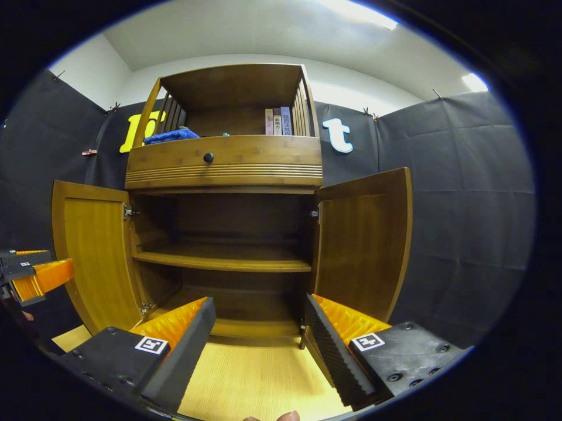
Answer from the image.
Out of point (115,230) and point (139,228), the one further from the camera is point (139,228).
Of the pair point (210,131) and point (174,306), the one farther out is point (210,131).
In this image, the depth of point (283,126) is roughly 69 cm.
